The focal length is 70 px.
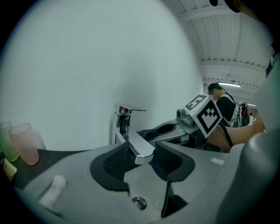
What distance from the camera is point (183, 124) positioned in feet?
0.45

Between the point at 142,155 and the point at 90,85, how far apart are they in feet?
0.73

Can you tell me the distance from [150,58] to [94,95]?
303 mm

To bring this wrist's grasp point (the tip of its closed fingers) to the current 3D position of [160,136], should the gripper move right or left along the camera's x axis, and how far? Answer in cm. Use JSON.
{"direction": "right", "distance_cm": 3.7}

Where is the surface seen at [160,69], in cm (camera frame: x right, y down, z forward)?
(10.9, -23.8, 33.4)

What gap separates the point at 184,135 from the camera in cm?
11.8

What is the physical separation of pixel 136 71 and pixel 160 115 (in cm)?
28.7

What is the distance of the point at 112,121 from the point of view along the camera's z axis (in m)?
0.23

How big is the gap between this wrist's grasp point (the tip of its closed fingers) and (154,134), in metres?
0.05

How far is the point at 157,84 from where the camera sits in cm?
34.1

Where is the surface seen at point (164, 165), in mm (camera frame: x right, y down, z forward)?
(31, 71, 70)

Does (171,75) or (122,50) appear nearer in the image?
(122,50)

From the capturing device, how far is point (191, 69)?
29.54 inches

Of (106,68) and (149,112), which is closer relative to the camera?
(106,68)

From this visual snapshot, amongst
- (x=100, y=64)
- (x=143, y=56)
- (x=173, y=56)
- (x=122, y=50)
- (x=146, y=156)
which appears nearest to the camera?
(x=146, y=156)

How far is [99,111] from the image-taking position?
0.20 metres

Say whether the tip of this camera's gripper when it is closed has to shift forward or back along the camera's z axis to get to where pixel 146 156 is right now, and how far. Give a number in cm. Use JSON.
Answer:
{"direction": "back", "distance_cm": 2.1}

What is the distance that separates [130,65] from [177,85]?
0.43m

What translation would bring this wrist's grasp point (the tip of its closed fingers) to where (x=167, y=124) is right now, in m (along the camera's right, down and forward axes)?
(0.069, -0.016, 0.076)

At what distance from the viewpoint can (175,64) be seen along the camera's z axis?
43.8cm

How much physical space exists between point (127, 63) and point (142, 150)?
0.28 metres

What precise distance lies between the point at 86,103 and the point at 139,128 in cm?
24.2

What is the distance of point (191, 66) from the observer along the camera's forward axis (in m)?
0.73

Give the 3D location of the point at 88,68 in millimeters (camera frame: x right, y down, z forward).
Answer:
(-155, -125, 144)

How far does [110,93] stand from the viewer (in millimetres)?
208

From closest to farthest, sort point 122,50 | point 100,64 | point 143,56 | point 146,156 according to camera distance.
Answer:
point 146,156 → point 100,64 → point 122,50 → point 143,56

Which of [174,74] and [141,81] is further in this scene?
[174,74]
